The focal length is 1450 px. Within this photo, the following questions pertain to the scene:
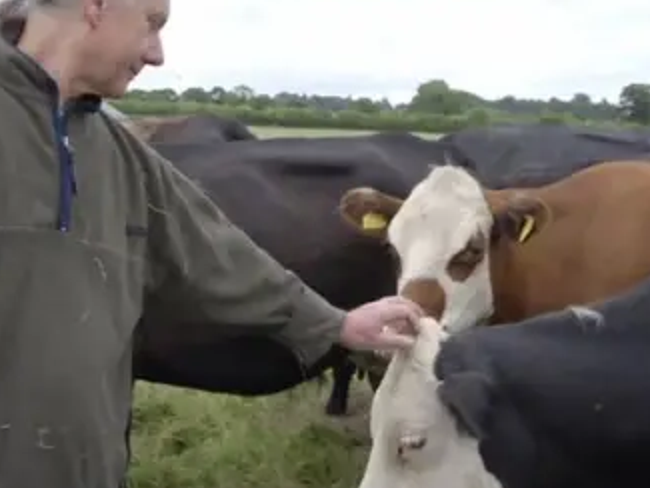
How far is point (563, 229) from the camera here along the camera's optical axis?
18.0 ft

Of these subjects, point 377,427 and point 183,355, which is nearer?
point 377,427

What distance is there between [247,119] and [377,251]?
1678mm

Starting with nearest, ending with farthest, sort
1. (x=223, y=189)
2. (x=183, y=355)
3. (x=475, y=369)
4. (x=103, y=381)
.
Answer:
(x=103, y=381)
(x=475, y=369)
(x=183, y=355)
(x=223, y=189)

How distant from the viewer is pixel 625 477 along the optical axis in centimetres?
399

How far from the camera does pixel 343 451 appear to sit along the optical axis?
652 cm

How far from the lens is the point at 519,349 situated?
388cm

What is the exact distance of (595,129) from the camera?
26.5 feet

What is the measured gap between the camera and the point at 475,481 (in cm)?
381

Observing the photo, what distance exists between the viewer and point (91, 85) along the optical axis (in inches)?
99.5

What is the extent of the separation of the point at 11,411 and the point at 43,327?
0.48ft

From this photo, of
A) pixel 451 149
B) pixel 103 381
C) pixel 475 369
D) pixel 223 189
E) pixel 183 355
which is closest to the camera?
pixel 103 381

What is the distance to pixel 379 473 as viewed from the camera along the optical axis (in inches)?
151

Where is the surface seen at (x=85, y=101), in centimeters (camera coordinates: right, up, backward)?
(-43, 25, -256)

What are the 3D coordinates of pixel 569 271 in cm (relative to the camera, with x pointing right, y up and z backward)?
(91, -10, -544)

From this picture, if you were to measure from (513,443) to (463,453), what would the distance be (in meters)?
0.14

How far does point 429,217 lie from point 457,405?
1749 mm

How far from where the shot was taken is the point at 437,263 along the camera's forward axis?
527 centimetres

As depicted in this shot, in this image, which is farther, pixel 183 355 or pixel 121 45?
pixel 183 355

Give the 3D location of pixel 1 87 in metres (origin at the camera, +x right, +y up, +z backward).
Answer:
(-0.55, 0.27, -2.43)

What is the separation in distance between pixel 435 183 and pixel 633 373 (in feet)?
5.83

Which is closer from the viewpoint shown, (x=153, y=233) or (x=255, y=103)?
(x=153, y=233)

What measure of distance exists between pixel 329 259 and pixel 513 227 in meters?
0.95
